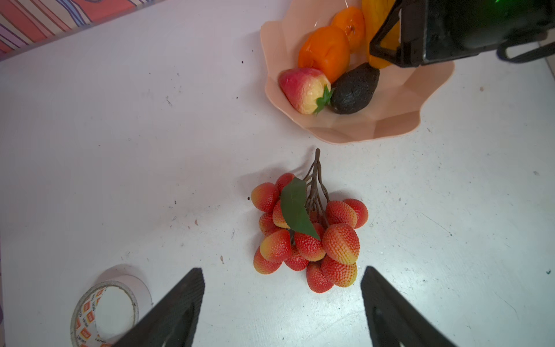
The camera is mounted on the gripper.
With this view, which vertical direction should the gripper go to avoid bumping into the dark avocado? down
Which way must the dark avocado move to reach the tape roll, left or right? left
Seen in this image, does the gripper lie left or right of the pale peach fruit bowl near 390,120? left
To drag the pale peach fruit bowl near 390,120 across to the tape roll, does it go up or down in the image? down
